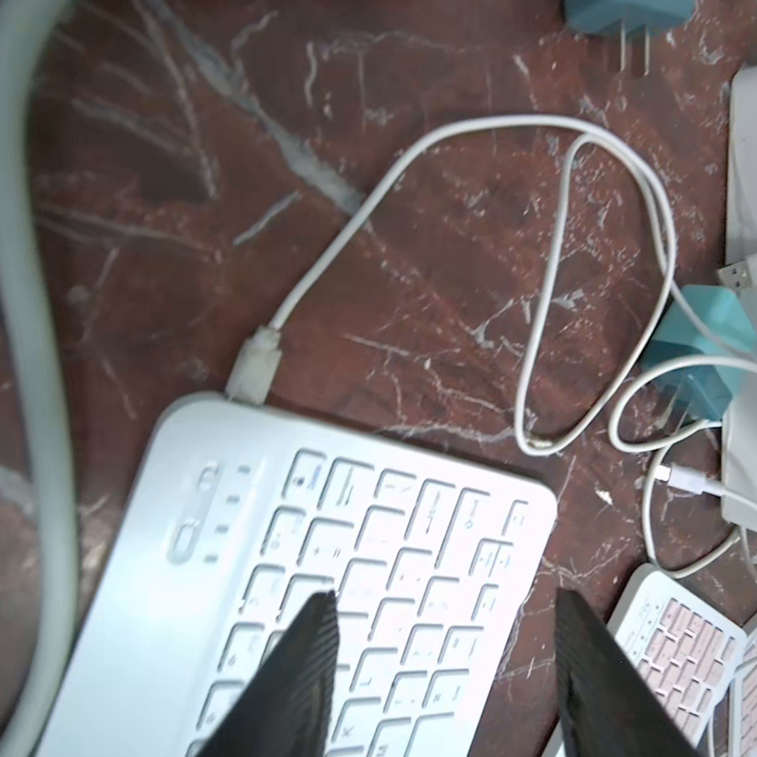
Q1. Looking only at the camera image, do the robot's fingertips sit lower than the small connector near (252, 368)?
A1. yes

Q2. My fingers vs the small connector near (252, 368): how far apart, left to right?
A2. 2.0 in to the left

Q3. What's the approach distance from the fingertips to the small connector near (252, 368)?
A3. ~1.9 in

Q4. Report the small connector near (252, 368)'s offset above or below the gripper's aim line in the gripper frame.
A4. 1.0 in up

